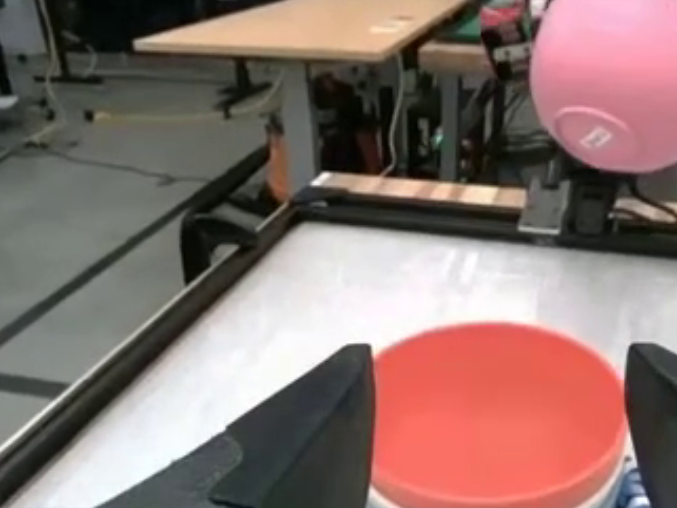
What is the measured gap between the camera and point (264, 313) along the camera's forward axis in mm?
698

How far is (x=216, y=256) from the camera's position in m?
0.817

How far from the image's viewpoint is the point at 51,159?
4.173m

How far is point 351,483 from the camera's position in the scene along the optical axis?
8.7 cm

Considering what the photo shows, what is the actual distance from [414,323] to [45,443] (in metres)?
0.325

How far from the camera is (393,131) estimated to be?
8.609 ft

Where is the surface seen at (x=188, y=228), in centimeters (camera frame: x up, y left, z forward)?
(2.9, 16.7, 81.4)

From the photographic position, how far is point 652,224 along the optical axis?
0.762 metres

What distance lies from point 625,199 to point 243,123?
13.547 ft

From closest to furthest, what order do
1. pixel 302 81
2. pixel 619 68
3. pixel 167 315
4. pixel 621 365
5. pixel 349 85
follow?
pixel 619 68 < pixel 621 365 < pixel 167 315 < pixel 302 81 < pixel 349 85

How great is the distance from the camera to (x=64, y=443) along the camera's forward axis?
0.527 metres

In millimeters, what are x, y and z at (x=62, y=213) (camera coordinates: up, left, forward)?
(186, 1265, 3387)

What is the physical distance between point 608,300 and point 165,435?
1.428ft

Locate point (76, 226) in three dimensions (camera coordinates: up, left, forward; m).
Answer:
(0.122, 1.147, 3.239)

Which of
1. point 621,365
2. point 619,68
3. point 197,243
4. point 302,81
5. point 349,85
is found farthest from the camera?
point 349,85

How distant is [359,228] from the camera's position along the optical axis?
34.42 inches

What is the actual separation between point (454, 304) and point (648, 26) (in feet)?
1.223

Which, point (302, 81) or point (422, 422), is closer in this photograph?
point (422, 422)

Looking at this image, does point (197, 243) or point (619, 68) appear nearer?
point (619, 68)

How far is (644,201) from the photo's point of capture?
2.564ft

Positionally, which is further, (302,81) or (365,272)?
(302,81)

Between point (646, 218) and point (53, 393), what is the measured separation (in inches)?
70.52

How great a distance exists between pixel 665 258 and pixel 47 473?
636 millimetres
